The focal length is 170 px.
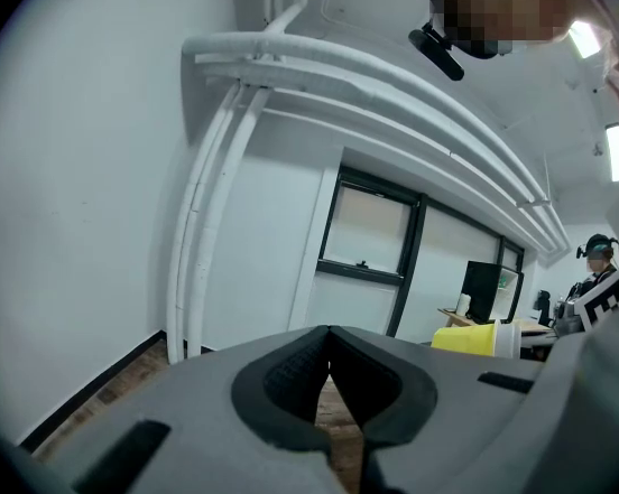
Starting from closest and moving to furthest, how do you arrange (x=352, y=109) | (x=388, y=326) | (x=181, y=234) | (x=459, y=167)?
(x=181, y=234), (x=352, y=109), (x=459, y=167), (x=388, y=326)

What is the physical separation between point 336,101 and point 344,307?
5.513ft

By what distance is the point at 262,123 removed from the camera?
1063 millimetres

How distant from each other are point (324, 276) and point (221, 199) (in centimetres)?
99.3

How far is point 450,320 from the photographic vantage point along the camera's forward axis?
1.13 m

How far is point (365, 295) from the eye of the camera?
1488 mm

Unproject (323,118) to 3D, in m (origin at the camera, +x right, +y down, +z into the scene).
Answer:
(0.088, -0.973, 1.085)

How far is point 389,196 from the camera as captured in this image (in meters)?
1.42

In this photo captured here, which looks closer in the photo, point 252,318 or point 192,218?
point 192,218

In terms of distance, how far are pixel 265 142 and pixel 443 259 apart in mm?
2033

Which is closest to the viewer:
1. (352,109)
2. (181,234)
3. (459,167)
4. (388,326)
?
(181,234)

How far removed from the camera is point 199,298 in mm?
884

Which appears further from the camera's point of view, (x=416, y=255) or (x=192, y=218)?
(x=416, y=255)

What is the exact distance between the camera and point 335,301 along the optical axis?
147.7 cm

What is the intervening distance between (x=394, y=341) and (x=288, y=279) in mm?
1073

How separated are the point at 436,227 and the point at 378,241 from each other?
71.7 centimetres

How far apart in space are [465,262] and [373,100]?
2012 millimetres

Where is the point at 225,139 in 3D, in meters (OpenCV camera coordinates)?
(-0.521, -0.649, 0.883)

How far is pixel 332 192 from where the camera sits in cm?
111.5

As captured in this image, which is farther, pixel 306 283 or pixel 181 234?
pixel 306 283

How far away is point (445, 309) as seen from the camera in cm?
115.8

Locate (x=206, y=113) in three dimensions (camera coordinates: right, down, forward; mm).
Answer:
(-851, -1061, 1050)

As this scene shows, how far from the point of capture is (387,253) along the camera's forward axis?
150.5 cm
